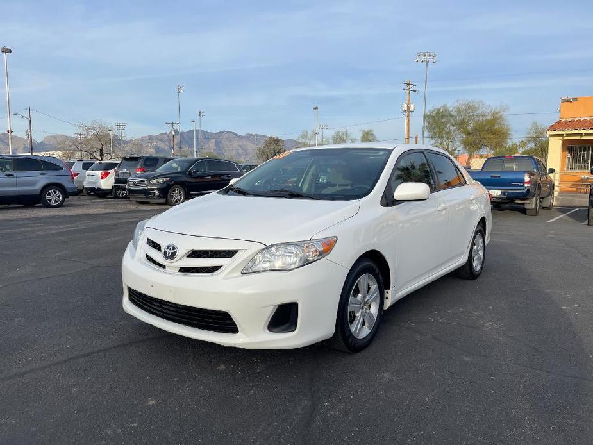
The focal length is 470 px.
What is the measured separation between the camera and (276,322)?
119 inches

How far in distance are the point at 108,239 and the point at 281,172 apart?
520 centimetres

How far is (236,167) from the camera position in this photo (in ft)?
59.1

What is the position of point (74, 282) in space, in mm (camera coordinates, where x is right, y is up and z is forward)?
(-2584, -696, 5516)

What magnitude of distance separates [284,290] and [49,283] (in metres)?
3.74

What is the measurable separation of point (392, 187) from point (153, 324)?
2.20 metres

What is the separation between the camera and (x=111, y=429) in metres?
2.56

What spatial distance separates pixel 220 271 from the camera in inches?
119

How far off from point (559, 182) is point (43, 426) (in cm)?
2395

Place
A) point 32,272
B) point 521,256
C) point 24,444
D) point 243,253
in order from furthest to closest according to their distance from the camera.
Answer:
point 521,256, point 32,272, point 243,253, point 24,444

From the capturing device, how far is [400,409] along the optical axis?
9.12ft

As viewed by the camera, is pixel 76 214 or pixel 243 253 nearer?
pixel 243 253

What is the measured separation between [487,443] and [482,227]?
12.9 ft

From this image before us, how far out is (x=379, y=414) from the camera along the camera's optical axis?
2.72 m

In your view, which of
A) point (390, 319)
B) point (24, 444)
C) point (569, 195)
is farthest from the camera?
point (569, 195)

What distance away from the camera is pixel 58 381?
3.09 meters

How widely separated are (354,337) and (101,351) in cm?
189

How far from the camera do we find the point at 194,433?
253 cm

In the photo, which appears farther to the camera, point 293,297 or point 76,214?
point 76,214

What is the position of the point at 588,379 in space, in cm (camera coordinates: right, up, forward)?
(194, -104, 315)

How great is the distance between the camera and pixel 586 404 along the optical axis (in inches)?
112

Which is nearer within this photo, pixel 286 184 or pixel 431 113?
pixel 286 184

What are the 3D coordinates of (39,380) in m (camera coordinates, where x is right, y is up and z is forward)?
(-1.68, -1.03, 3.10)
